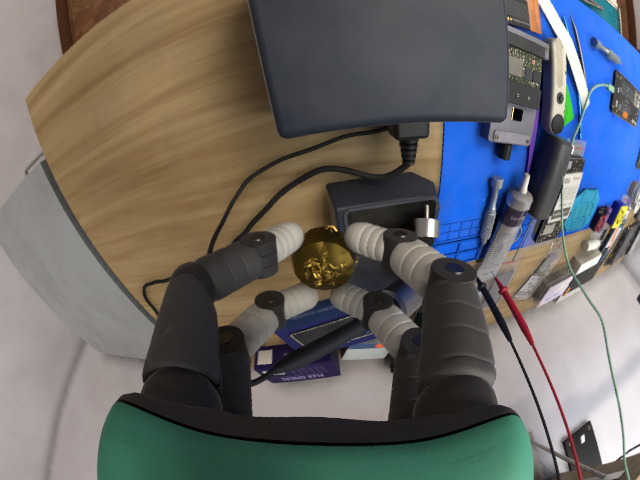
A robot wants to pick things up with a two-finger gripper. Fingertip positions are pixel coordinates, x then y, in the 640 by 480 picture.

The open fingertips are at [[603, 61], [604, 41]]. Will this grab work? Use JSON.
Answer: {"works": true}

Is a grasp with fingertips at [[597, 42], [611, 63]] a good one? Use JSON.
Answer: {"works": false, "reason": "too_narrow"}

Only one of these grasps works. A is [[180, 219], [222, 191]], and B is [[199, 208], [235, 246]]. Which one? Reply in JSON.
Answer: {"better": "B", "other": "misses"}

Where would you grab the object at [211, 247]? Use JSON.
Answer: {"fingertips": [[200, 239], [241, 213]]}

